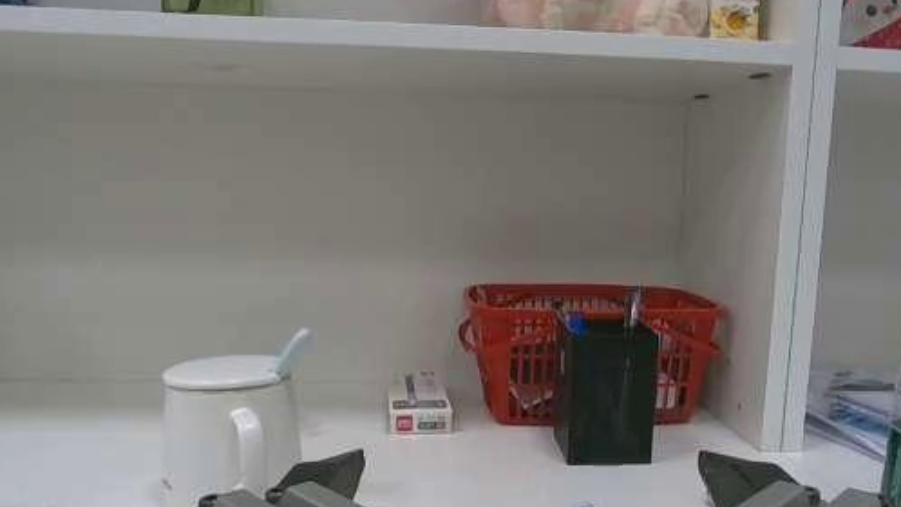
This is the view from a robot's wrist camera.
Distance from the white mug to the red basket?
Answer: 28.4cm
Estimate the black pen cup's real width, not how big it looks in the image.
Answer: 7.7cm
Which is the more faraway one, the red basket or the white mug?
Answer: The red basket
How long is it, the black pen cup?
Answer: 13.3cm
